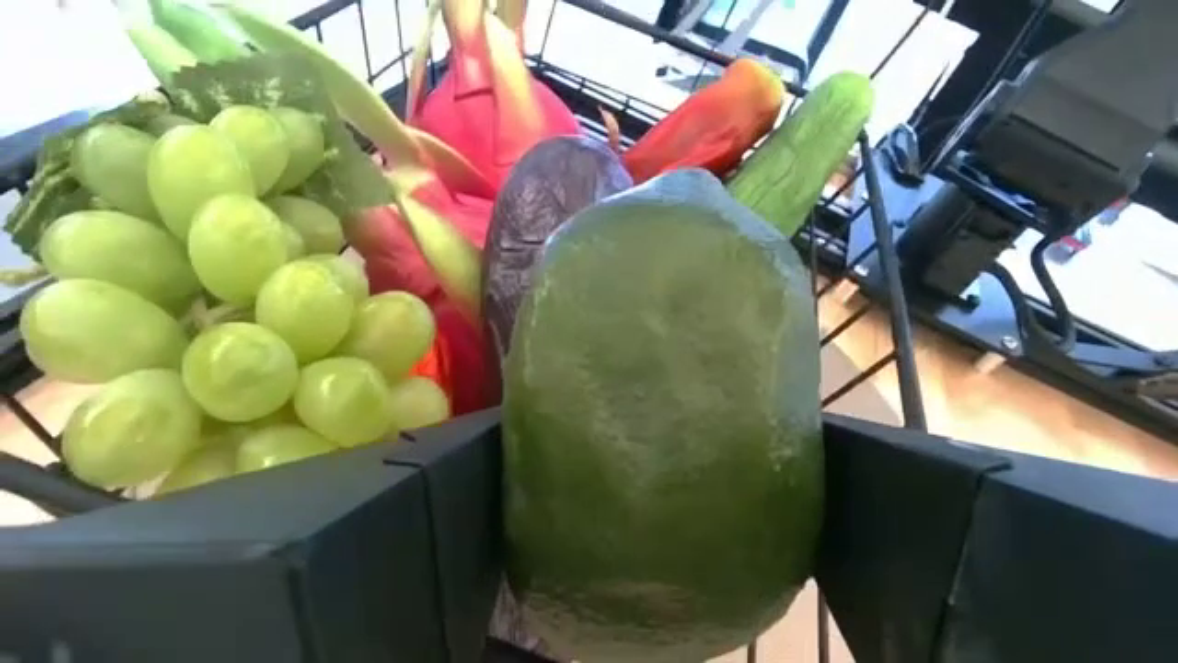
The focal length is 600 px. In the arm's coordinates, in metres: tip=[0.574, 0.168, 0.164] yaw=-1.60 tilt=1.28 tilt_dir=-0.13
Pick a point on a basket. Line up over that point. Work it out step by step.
Basket: pixel (43, 485)
Going straight down, the gripper lands at: (649, 442)
Gap right in the picture ≈ -0.094 m
Gap up in the picture ≈ -0.017 m
Picture right, in the arm's axes = (cos(yaw), sin(yaw)) = (cos(-1.60), sin(-1.60)) = (-0.029, -1.000)
Picture up, in the arm's axes = (-sin(yaw), cos(yaw)) = (1.000, -0.029)
Move = gap right × picture right + gap up × picture up = -0.094 × (-0.029, -1.000) + (-0.017) × (1.000, -0.029) = (-0.014, 0.094) m
New position = tip + move = (0.574, 0.168) + (-0.014, 0.094) = (0.560, 0.262) m
Length of the move = √((-0.014)² + 0.094²) = 0.095 m
Lined up before the move (within 0.02 m)? 0.095 ≥ 0.02, so no
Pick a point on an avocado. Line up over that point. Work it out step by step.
Avocado: pixel (665, 411)
Going straight down, the gripper lands at: (649, 442)
Gap right in the picture ≈ -0.008 m (as if seen from straight overhead; perspective puts the point's pixel right of the landing spot)
Gap up in the picture ≈ -0.018 m (as if seen from straight overhead; perspective puts the point's pixel above the landing spot)
Picture right, in the arm's axes = (cos(yaw), sin(yaw)) = (cos(-1.60), sin(-1.60)) = (-0.029, -1.000)
Picture up, in the arm's axes = (-sin(yaw), cos(yaw)) = (1.000, -0.029)
Move = gap right × picture right + gap up × picture up = -0.008 × (-0.029, -1.000) + (-0.018) × (1.000, -0.029) = (-0.018, 0.009) m
New position = tip + move = (0.574, 0.168) + (-0.018, 0.009) = (0.556, 0.177) m
Length of the move = √((-0.018)² + 0.009²) = 0.02012 m
Lined up before the move (within 0.02 m)? 0.02012 ≥ 0.02, so no
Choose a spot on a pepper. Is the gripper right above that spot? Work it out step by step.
Pepper: pixel (705, 137)
Going straight down, the gripper lands at: (649, 442)
Gap right in the picture ≈ 0.037 m
Gap up in the picture ≈ 0.177 m
Picture right, in the arm's axes = (cos(yaw), sin(yaw)) = (cos(-1.60), sin(-1.60)) = (-0.029, -1.000)
Picture up, in the arm's axes = (-sin(yaw), cos(yaw)) = (1.000, -0.029)
Move = gap right × picture right + gap up × picture up = 0.037 × (-0.029, -1.000) + 0.177 × (1.000, -0.029) = (0.176, -0.042) m
New position = tip + move = (0.574, 0.168) + (0.176, -0.042) = (0.750, 0.126) m
Length of the move = √(0.176² + (-0.042)²) = 0.181 m
Lined up (within 0.02 m)? 0.181 ≥ 0.02, so no
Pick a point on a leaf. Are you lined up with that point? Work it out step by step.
Leaf: pixel (267, 80)
Going straight down, the gripper lands at: (649, 442)
Gap right in the picture ≈ -0.099 m
Gap up in the picture ≈ 0.078 m
Picture right, in the arm's axes = (cos(yaw), sin(yaw)) = (cos(-1.60), sin(-1.60)) = (-0.029, -1.000)
Picture up, in the arm's axes = (-sin(yaw), cos(yaw)) = (1.000, -0.029)
Move = gap right × picture right + gap up × picture up = -0.099 × (-0.029, -1.000) + 0.078 × (1.000, -0.029) = (0.081, 0.097) m
New position = tip + move = (0.574, 0.168) + (0.081, 0.097) = (0.655, 0.265) m
Length of the move = √(0.081² + 0.097²) = 0.126 m
Lined up (within 0.02 m)? 0.126 ≥ 0.02, so no
